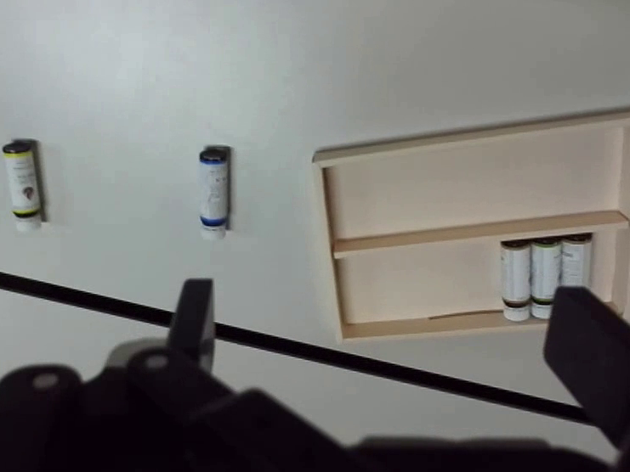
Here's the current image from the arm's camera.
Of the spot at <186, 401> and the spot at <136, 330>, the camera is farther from the spot at <136, 330>.
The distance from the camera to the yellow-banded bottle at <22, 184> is 532 mm.
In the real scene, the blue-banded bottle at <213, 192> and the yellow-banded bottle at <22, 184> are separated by 170 mm, point to point.
